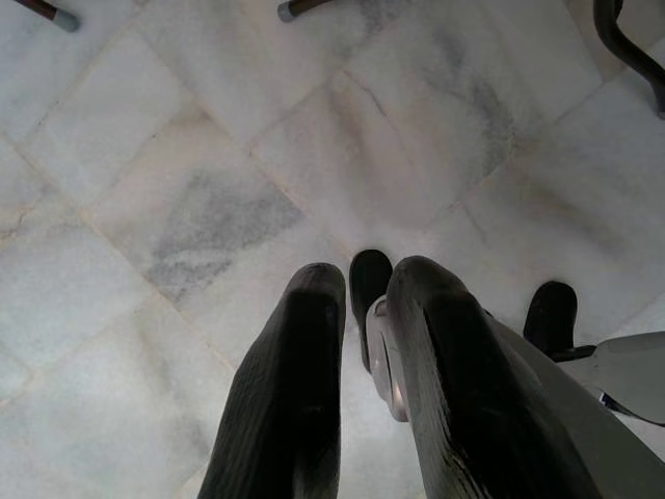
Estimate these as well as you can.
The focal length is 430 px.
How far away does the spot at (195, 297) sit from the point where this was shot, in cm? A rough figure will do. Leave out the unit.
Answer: 67
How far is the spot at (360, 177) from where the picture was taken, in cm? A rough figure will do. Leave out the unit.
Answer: 67
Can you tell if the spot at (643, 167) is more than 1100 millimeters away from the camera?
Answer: no
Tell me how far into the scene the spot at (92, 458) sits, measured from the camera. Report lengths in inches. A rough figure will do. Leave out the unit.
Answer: 27
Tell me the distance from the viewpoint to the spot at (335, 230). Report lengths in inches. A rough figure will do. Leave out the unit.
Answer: 26
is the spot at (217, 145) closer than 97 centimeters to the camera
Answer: yes
